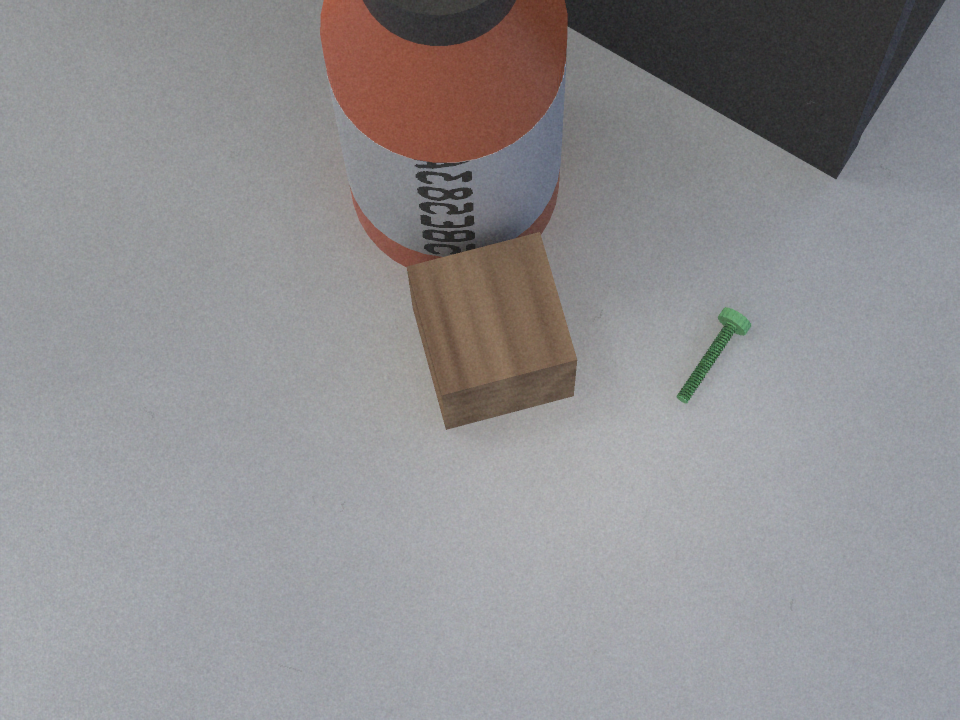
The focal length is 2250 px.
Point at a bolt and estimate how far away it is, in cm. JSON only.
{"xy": [730, 328], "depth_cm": 48.8}
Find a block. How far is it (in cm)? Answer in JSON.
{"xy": [493, 330], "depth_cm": 46.4}
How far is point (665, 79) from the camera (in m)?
0.508
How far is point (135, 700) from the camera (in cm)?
47.2
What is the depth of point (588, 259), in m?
0.498
